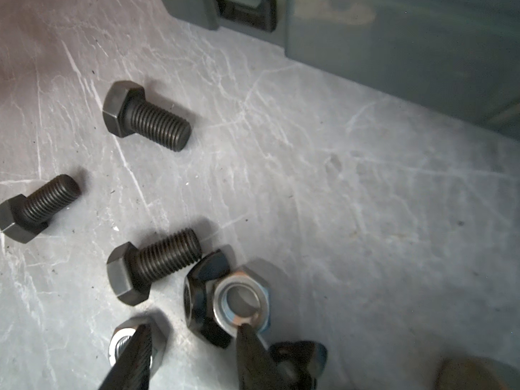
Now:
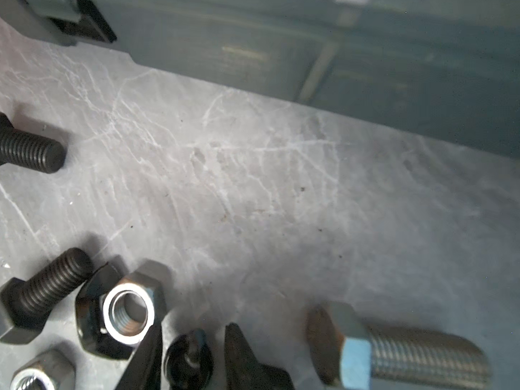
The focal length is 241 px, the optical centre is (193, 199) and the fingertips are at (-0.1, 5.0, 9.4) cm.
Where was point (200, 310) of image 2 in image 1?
[308, 322]
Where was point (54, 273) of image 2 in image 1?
[173, 247]
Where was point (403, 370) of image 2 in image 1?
out of view
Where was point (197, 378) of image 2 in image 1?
[303, 388]
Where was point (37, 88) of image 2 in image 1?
[171, 68]
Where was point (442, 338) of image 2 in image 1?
out of view
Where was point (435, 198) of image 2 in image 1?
out of view
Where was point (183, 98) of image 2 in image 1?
[327, 100]
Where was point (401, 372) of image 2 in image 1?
out of view
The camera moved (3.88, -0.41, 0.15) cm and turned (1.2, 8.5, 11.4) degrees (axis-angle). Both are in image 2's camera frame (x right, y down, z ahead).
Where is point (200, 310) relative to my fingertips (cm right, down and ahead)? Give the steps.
Same point in image 1: (308, 322)
Lens distortion: small
Corrected for the turn = (308, 322) rotated by (-1.2, -8.5, -11.4) degrees = (289, 300)
Parallax in x = 289 - 200 = 89 px
Pixels from centre = 289 - 193 = 96 px
Depth = (focal length × move right - pixels from centre × move ahead) / parallax = (241 × 3.88 - 96 × 0.15) / 89 = (935.08 - 14.4) / 89 = 920.68 / 89 = 10.3 cm
Right of the camera ≈ 0.3 cm
Down from the camera ≈ 4.5 cm
From the fingertips = (right, down, depth) - fingertips = (0.3, 4.5, 10.3) - (-0.1, 5.0, 9.4) = (0.4, -0.5, 0.9) cm
Between the fingers? maybe
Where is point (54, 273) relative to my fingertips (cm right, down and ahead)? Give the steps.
Same point in image 1: (173, 247)
Lens distortion: small
Corrected for the turn = (173, 247) rotated by (-1.2, -8.5, -11.4) degrees = (147, 260)
Parallax in x = 147 - 54 = 93 px
Pixels from centre = 147 - 193 = -46 px
Depth = (focal length × move right - pixels from centre × move ahead) / parallax = (241 × 3.88 - (-46) × 0.15) / 93 = (935.08 - (-6.9)) / 93 = 941.98 / 93 = 10.1 cm
Right of the camera ≈ -5.8 cm
Down from the camera ≈ 2.9 cm
From the fingertips = (right, down, depth) - fingertips = (-5.8, 2.9, 10.1) - (-0.1, 5.0, 9.4) = (-5.7, -2.1, 0.7) cm
Between the fingers? no
